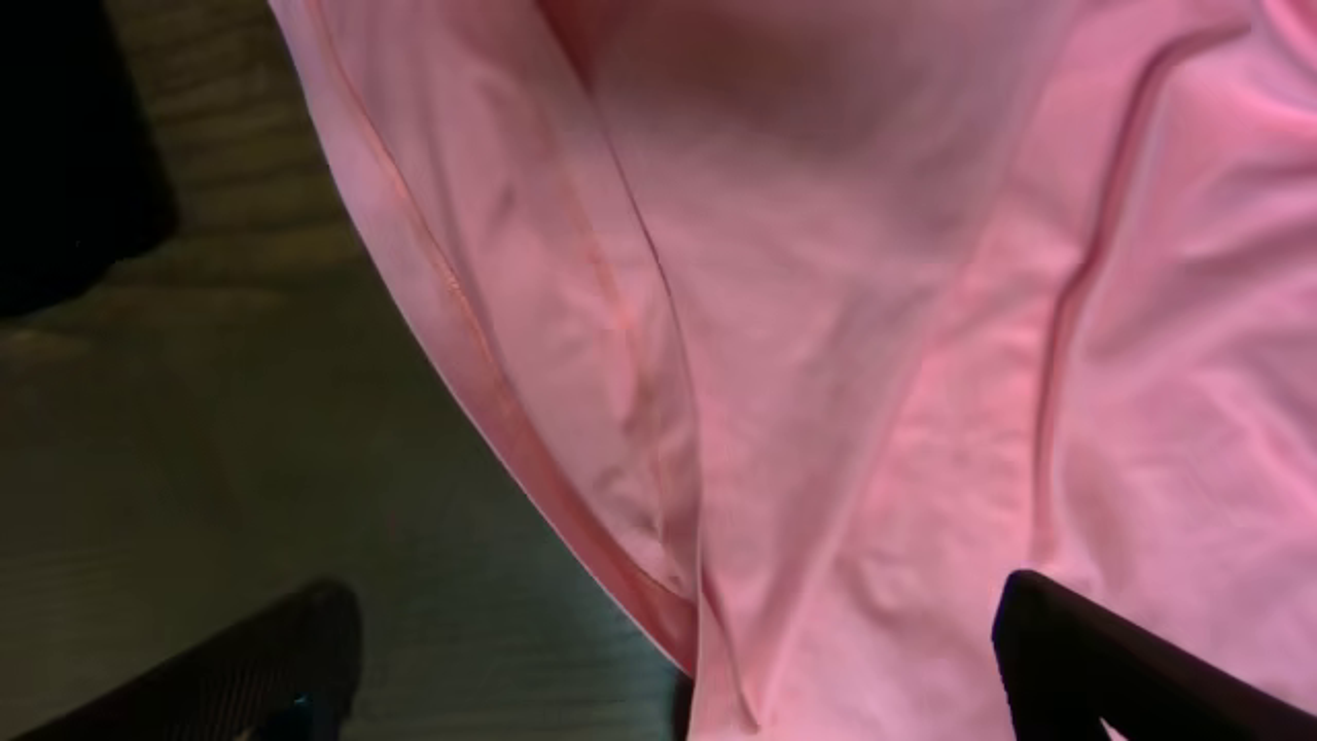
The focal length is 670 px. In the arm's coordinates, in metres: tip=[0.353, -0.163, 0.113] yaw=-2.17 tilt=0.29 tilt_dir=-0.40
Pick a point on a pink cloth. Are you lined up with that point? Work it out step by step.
Pink cloth: at (848, 264)
Going straight down, the gripper lands at: (683, 413)
Gap right in the image ≈ 0.049 m
Gap up in the image ≈ 0.048 m
Image right, in the arm's axes = (cos(yaw), sin(yaw)) = (cos(-2.17), sin(-2.17)) = (-0.564, -0.826)
Image up, in the arm's axes = (-sin(yaw), cos(yaw)) = (0.826, -0.564)
Move = gap right · image right + gap up · image up = 0.049 · (-0.564, -0.826) + 0.048 · (0.826, -0.564) = (0.012, -0.068) m
Goal = tip + move = (0.353, -0.163) + (0.012, -0.068) = (0.365, -0.231) m
Length of the move = √(0.012² + (-0.068)²) = 0.069 m
Lined up (within 0.02 m)? 0.069 ≥ 0.02, so no
